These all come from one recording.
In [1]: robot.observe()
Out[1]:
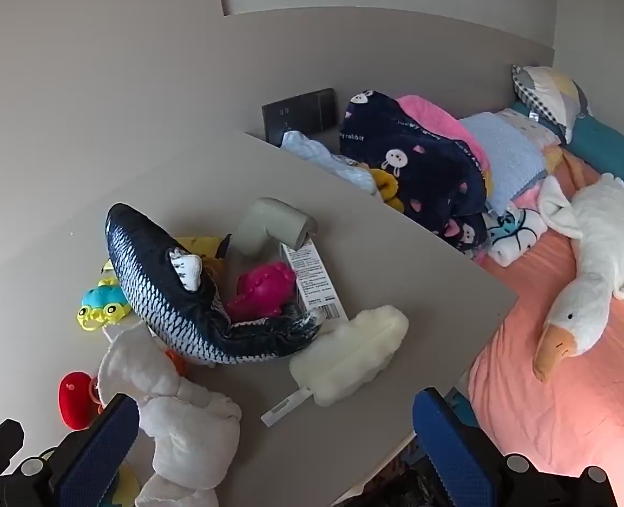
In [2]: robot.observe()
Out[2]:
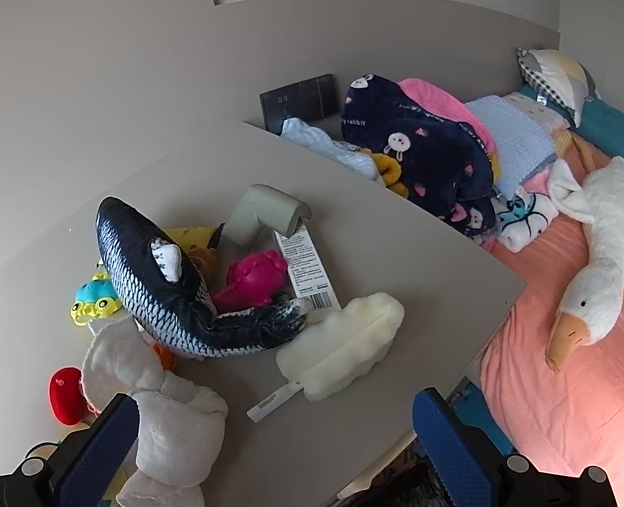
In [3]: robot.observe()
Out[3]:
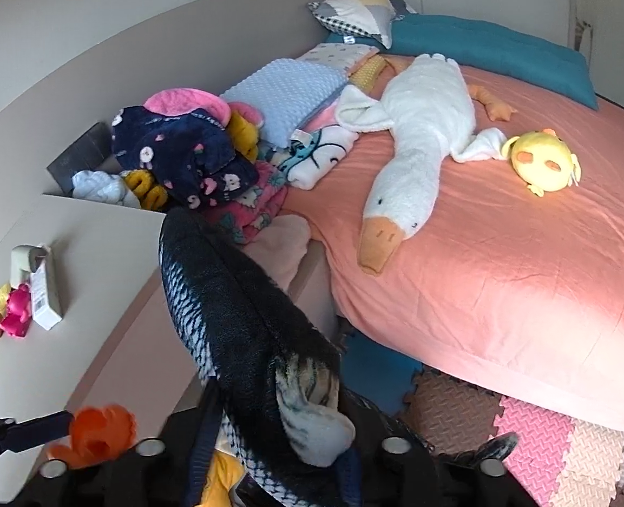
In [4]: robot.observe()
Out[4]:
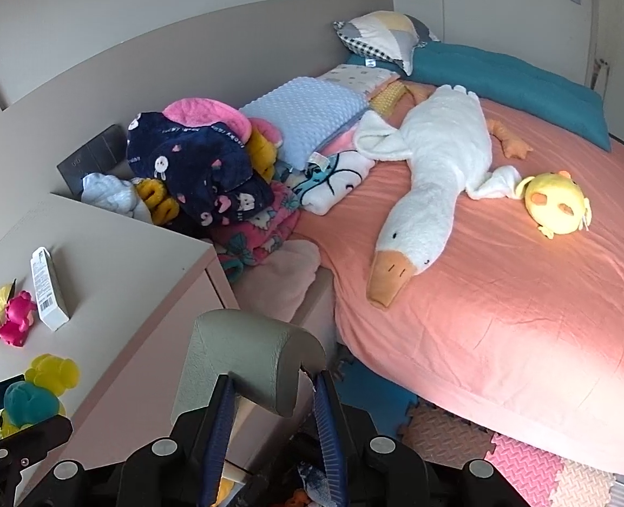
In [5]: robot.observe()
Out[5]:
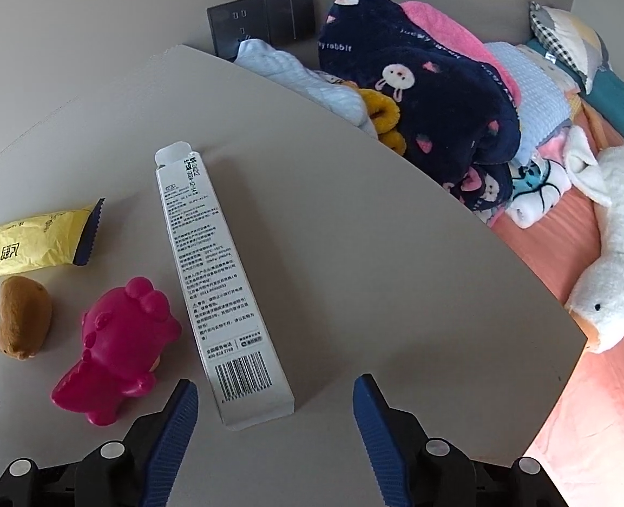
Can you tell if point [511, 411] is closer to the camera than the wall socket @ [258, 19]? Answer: Yes
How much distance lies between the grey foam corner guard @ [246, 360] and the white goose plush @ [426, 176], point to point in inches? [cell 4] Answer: 28.1 in
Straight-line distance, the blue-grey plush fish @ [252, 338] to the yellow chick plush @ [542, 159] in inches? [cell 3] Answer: 33.9 in
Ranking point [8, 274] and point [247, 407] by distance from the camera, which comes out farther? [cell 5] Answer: Point [8, 274]
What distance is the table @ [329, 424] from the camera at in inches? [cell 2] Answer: 7.7 in
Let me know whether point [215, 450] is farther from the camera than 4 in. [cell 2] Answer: Yes
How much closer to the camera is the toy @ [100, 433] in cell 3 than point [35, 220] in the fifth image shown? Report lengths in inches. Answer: 1.0 in
